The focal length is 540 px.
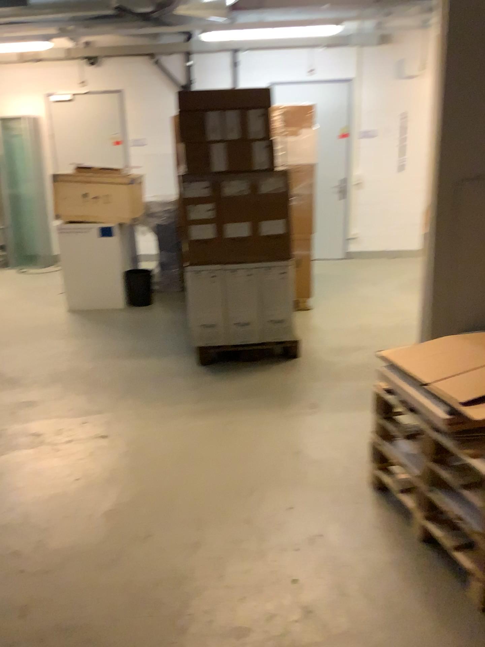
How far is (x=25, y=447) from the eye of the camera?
2.98m

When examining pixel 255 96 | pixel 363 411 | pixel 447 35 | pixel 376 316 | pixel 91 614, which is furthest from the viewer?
pixel 376 316

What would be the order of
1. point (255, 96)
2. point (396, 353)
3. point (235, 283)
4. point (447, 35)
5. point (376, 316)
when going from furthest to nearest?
1. point (376, 316)
2. point (235, 283)
3. point (255, 96)
4. point (447, 35)
5. point (396, 353)

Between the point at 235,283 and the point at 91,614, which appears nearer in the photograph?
the point at 91,614

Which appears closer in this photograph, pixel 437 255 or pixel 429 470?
pixel 429 470

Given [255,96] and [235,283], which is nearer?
[255,96]

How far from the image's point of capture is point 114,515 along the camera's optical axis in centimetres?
239

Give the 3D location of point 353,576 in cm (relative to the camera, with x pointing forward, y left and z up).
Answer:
(199, -42, -96)

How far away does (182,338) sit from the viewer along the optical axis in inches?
181

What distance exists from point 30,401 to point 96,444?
2.68 ft

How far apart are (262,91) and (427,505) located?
272cm

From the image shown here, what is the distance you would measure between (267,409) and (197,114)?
6.47 feet

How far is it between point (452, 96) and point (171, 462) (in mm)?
2392

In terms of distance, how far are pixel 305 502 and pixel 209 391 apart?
1.29 meters

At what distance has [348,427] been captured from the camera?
121 inches

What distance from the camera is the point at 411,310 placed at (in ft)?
16.0

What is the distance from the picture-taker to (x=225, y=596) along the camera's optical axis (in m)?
1.94

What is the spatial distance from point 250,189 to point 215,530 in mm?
2304

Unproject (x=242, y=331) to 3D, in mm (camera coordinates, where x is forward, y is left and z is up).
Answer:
(3959, -8, -108)

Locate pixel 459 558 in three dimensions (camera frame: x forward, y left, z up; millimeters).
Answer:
(1969, -800, -887)

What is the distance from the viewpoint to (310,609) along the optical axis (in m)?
1.87

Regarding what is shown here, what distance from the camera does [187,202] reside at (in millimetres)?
3709

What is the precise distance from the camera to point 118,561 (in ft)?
6.96
